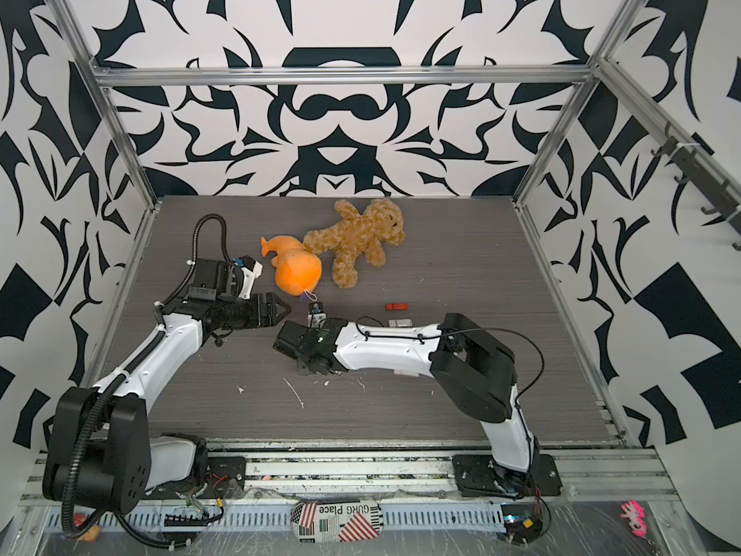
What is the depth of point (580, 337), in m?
1.00
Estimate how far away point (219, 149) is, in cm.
112.8
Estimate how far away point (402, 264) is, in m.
1.08
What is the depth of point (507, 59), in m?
0.93
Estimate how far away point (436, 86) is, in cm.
98.5
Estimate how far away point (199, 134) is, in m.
1.09
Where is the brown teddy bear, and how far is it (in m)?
(367, 231), 1.061 m
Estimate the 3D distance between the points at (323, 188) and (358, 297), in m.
0.40
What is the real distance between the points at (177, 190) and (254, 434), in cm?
77.0
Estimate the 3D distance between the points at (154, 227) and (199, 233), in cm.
57.5
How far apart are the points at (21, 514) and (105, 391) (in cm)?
54.0
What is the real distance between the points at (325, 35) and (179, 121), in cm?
44.9
